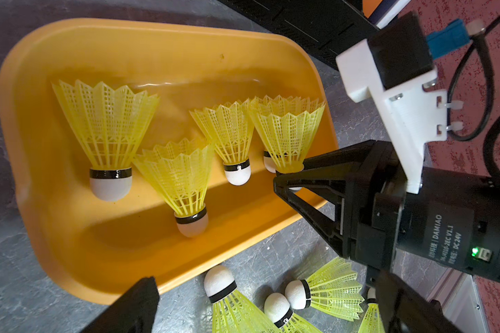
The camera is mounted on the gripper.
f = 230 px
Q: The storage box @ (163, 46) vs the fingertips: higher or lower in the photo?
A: Higher
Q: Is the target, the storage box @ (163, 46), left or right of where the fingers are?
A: Left
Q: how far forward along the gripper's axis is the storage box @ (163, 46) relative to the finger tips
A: 134 mm
